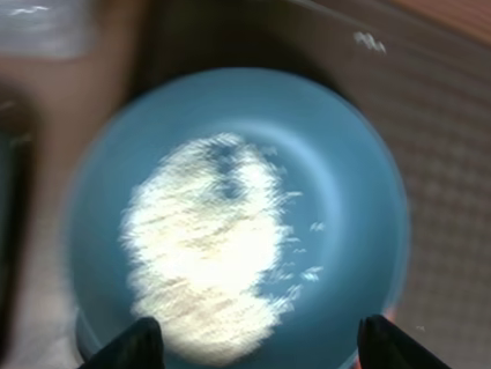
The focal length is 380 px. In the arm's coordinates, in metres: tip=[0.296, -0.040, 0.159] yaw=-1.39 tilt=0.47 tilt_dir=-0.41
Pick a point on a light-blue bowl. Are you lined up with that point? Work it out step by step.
Light-blue bowl: pixel (257, 103)
Spot straight below the gripper: (194, 235)
Offset right in the picture: about 0.037 m
Offset up in the picture: about 0.085 m
Picture right, in the arm's axes = (cos(yaw), sin(yaw)) = (cos(-1.39), sin(-1.39)) = (0.180, -0.984)
Picture up, in the arm's axes = (-sin(yaw), cos(yaw)) = (0.984, 0.180)
Move = offset right * picture right + offset up * picture up = 0.037 * (0.180, -0.984) + 0.085 * (0.984, 0.180) = (0.090, -0.021) m
Target = tip + move = (0.296, -0.040) + (0.090, -0.021) = (0.386, -0.061) m
Length of the move = sqrt(0.090^2 + (-0.021)^2) = 0.092 m
Lined up (within 0.02 m)? 0.092 >= 0.02, so no
